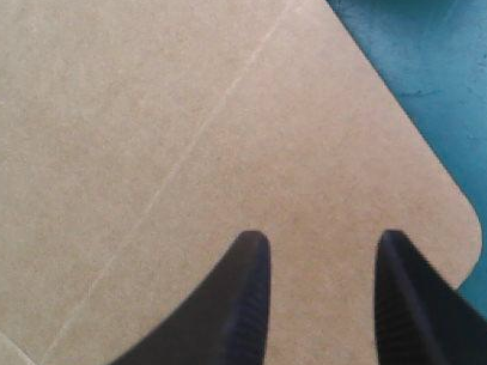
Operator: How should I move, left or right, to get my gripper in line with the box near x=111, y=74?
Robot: That's left.
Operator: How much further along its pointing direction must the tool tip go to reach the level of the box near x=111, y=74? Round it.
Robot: Approx. 4in.
